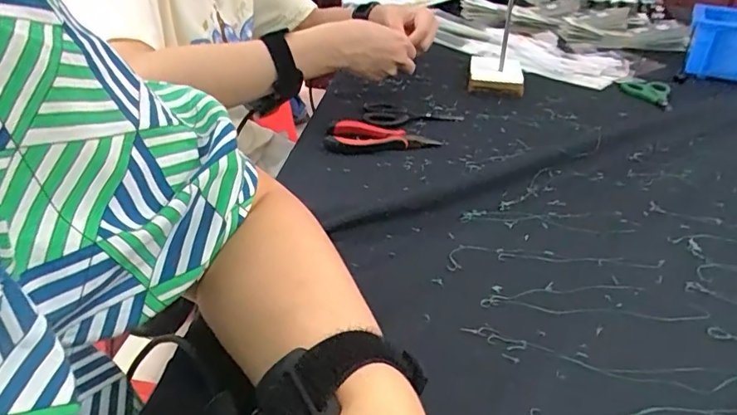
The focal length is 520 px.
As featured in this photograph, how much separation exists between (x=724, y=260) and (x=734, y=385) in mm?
130

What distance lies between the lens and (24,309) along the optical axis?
189mm

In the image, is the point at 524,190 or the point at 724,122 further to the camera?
the point at 724,122

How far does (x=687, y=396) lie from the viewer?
0.979 ft

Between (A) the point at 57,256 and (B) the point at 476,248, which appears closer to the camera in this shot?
(A) the point at 57,256

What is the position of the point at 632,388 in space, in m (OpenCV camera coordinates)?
(0.153, 0.105, 0.302)

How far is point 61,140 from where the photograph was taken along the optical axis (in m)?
0.209

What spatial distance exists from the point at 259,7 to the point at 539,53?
463 mm

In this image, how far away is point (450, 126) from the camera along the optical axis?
0.604 metres

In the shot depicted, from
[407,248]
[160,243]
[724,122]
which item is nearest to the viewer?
[160,243]

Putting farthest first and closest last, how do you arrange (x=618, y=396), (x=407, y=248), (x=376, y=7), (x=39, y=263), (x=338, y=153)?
(x=376, y=7), (x=338, y=153), (x=407, y=248), (x=618, y=396), (x=39, y=263)

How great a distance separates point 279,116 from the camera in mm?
561

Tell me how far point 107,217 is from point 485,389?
8.68 inches

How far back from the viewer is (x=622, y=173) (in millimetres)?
504

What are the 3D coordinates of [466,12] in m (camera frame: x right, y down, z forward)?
(0.181, -0.358, 0.959)

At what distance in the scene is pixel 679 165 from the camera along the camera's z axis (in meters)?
0.520

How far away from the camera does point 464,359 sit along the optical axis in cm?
31.9

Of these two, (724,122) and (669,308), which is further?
(724,122)

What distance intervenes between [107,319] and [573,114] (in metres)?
0.552

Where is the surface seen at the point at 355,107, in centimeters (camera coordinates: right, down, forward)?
(-1.6, -12.3, 64.3)

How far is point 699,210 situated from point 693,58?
39.1cm

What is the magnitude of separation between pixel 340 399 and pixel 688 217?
38.4 cm

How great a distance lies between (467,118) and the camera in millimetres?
620
